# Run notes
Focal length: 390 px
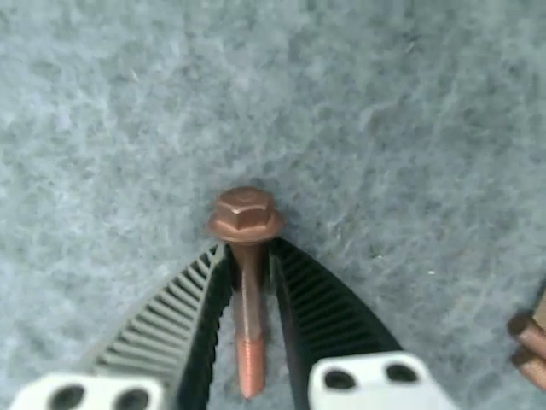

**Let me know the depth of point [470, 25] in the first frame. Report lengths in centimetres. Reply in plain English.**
Close to 10.9 centimetres.

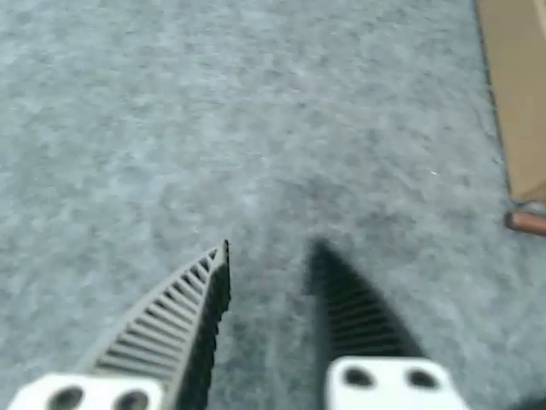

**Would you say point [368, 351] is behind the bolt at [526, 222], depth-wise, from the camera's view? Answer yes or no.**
No

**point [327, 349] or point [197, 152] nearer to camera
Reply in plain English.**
Point [327, 349] is nearer the lens.

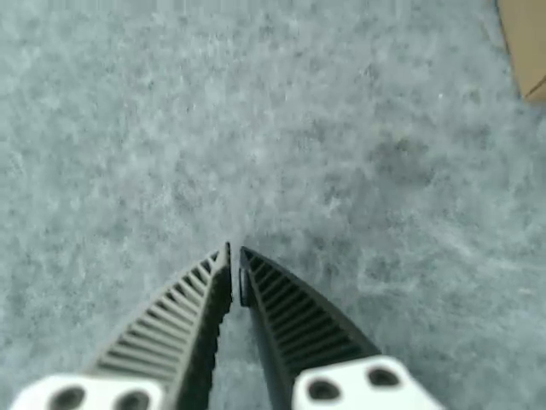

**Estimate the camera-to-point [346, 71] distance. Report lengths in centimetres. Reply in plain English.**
Roughly 19.2 centimetres.

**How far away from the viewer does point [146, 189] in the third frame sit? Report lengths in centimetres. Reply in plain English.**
Roughly 17.8 centimetres from the viewpoint.

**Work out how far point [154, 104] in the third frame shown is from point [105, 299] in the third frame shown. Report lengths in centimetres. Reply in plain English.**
Just about 9.4 centimetres.

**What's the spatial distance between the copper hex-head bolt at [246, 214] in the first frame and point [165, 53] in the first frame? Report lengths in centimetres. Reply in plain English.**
It comes to 4.9 centimetres.

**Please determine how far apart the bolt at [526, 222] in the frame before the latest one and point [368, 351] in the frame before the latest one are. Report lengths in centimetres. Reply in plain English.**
13.9 centimetres or so.

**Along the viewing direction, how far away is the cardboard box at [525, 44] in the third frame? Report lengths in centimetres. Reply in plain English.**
The depth is 18.2 centimetres.

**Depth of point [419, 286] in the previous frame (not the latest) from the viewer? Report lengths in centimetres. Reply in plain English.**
Point [419, 286] in the previous frame (not the latest) sits about 16.8 centimetres away.

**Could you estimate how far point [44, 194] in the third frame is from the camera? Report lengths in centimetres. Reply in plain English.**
Its depth is about 18.0 centimetres.

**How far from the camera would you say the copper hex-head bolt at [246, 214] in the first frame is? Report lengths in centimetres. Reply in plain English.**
10.6 centimetres.

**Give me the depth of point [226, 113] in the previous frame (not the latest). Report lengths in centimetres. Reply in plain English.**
Point [226, 113] in the previous frame (not the latest) sits about 17.9 centimetres away.

